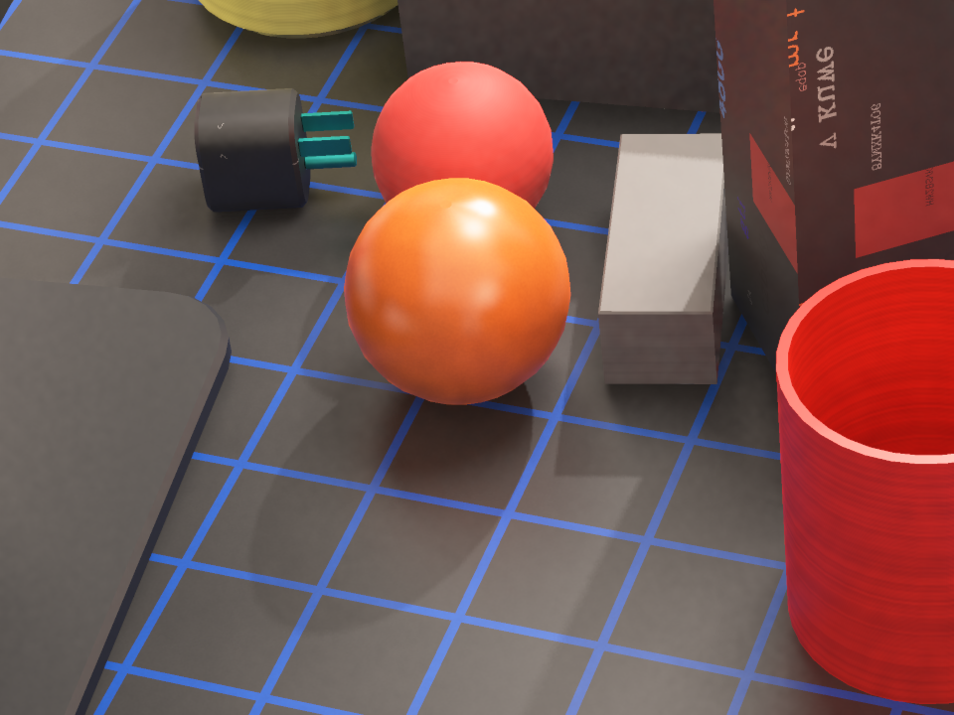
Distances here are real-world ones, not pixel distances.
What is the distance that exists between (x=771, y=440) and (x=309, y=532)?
13.7 centimetres

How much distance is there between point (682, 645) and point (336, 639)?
0.097m

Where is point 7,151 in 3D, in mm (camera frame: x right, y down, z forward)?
(-156, -68, 1121)

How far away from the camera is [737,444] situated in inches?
38.76

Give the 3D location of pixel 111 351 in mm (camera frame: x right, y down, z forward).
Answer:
(-111, -2, 1026)

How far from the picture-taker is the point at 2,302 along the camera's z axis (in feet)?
3.439

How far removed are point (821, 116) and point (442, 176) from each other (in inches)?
5.98

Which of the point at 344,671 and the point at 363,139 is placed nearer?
the point at 344,671

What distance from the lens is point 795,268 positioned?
0.950 meters

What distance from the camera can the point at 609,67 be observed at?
1.098 metres

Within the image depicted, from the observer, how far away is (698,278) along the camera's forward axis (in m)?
0.996

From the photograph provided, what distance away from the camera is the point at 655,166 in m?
1.036

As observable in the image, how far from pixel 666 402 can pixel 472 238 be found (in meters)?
0.082

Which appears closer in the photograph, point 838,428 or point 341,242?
point 838,428

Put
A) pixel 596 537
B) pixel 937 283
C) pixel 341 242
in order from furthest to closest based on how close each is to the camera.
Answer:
pixel 341 242, pixel 596 537, pixel 937 283

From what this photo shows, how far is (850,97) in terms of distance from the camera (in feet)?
2.997

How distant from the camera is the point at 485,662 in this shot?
930mm
